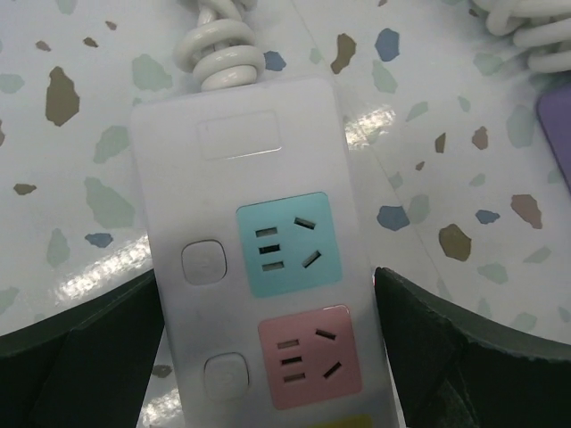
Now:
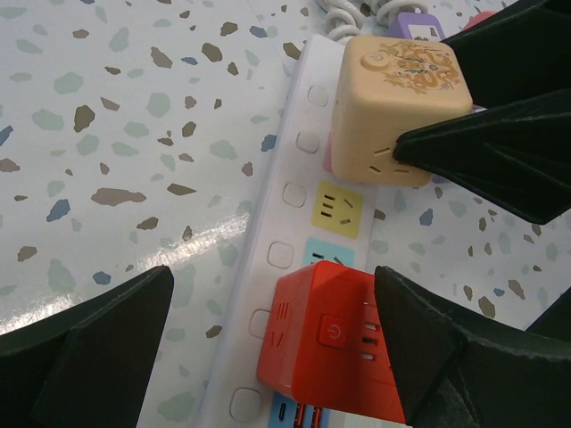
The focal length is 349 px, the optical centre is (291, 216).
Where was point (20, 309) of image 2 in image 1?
out of view
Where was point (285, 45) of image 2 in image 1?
[442, 233]
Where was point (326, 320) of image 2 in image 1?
out of view
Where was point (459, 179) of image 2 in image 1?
moved
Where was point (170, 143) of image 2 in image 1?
out of view
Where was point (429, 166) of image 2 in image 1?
moved
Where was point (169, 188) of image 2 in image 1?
out of view
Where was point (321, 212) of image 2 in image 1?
moved
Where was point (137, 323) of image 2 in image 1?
on the gripper
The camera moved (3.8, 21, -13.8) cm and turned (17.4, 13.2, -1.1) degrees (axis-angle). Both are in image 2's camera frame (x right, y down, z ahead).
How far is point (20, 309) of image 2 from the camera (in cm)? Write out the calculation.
In image 1: out of view, so can't triangulate
Depth ≈ 18.7 cm
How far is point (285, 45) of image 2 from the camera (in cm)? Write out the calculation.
In image 1: (442, 233)
Lens distortion: small
With the camera's turn undone = (442, 233) rotated by (-17.4, -13.2, 1.1) degrees = (358, 342)
Disparity in y = 342 − 45 = 297 px
Pixels from centre = 342 − 216 = 126 px
Depth = (focal length × move down − pixels from centre × move ahead) / disparity = (349 × 21 − 126 × (-13.8)) / 297 = (7329 − (-1738.8)) / 297 = 9067.8 / 297 = 30.5 cm
